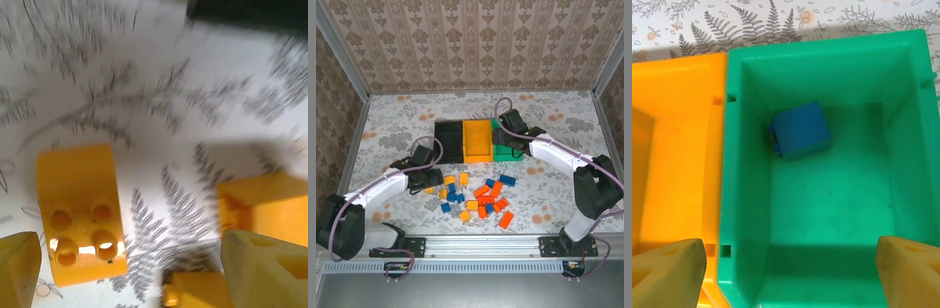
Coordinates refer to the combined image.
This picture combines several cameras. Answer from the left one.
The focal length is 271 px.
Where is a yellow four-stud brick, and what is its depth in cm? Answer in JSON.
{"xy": [83, 213], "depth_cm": 10.4}
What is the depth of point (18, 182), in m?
0.122
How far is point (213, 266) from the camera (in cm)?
14.3
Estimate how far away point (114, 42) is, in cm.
11.9
